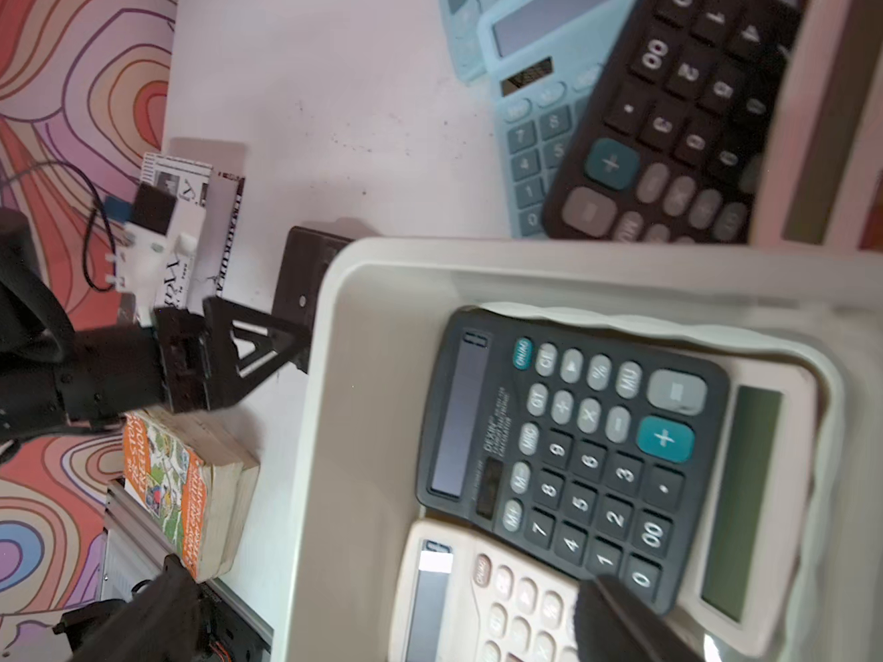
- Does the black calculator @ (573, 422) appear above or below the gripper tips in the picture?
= above
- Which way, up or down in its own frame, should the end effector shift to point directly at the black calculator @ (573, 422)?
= down
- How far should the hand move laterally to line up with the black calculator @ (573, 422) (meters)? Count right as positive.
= 0.095
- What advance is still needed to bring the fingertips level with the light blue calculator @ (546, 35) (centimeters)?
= 26.7
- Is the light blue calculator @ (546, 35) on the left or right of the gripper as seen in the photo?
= right
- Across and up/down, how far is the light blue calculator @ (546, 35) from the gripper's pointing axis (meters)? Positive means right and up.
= (0.092, 0.124)
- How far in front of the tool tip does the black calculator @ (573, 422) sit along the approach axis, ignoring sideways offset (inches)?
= 5.4
